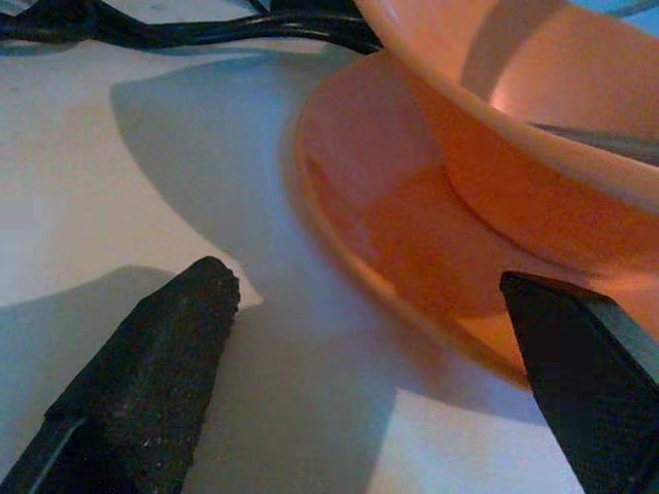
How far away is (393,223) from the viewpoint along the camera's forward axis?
132 mm

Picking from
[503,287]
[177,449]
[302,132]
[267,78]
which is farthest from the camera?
[267,78]

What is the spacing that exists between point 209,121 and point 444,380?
0.430ft

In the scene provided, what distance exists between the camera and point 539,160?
3.19 inches

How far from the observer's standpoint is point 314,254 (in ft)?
0.417

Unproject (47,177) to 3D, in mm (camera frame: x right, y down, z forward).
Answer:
(-89, -22, 133)

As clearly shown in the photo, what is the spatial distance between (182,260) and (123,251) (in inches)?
0.66

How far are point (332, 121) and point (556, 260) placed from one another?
93mm

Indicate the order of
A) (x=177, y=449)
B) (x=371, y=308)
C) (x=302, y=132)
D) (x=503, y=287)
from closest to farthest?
(x=177, y=449)
(x=503, y=287)
(x=371, y=308)
(x=302, y=132)

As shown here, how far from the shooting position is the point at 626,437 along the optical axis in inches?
2.43

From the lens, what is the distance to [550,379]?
8.1cm

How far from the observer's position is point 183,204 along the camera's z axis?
0.444 feet

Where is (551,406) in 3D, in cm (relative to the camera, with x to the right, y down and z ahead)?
(4.4, 3.1, 8.0)

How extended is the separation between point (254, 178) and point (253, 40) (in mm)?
121

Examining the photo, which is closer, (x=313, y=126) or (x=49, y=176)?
(x=49, y=176)

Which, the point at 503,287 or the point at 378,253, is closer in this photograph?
the point at 503,287

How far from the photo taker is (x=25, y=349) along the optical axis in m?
0.095

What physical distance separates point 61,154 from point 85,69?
6.1 centimetres

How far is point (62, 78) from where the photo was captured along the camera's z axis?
0.172 meters

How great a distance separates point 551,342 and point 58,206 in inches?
5.37

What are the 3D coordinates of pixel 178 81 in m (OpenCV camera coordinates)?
(-0.067, -0.074, 0.186)

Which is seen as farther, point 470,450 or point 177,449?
point 470,450

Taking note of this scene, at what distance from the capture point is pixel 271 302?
11.5cm
